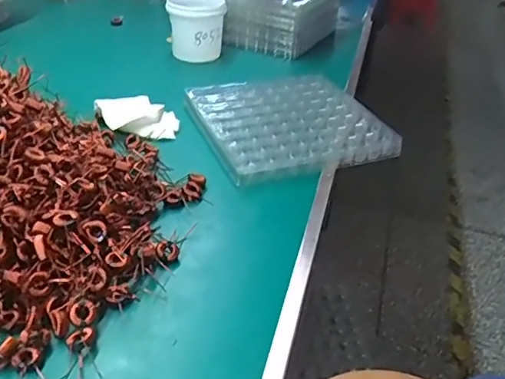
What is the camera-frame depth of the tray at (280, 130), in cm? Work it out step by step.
Edge pixels: (218, 158), (401, 136)
Physical span across the view ≈ 32.2 cm
Span in pixels = √((401 - 218)² + (158 - 136)²) = 184 px
Focal length ≈ 520 px
Distance = focal length × physical span / span in pixels = 520 × 32.2 / 184 = 91.0 cm
